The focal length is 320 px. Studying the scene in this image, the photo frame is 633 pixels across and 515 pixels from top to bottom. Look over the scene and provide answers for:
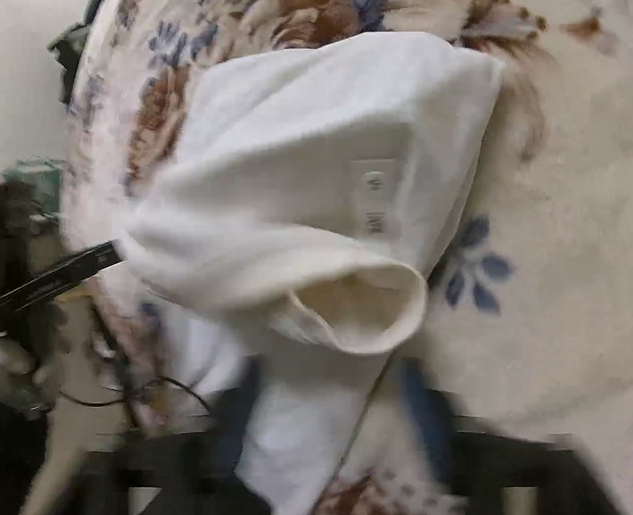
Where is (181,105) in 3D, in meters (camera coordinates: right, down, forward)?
(-0.132, -0.150, 0.264)

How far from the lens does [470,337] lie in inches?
5.60

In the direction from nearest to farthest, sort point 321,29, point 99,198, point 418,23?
point 418,23
point 321,29
point 99,198

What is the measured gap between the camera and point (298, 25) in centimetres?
18.3

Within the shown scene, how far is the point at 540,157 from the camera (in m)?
0.118

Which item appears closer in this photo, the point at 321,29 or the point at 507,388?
the point at 507,388

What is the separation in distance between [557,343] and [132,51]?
584mm

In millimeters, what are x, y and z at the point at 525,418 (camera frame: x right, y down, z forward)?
(110, 83, 123)

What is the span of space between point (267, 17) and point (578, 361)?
0.306 m

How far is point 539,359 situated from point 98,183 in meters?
0.587

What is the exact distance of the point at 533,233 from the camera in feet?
0.406

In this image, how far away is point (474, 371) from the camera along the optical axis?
14.1cm

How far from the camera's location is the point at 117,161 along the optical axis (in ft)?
1.208

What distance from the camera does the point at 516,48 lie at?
11.3 cm

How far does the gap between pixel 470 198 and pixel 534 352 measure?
0.083m

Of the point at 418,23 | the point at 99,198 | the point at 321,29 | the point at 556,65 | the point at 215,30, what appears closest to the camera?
the point at 556,65

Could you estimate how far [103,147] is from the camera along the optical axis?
0.408 metres

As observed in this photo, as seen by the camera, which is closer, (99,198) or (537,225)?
(537,225)

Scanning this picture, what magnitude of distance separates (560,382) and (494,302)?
0.189 feet

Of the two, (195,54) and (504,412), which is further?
(195,54)

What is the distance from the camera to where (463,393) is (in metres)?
0.145

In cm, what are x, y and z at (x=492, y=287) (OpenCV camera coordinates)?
(8.5, 1.3, 13.6)

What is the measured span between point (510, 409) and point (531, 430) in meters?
0.019
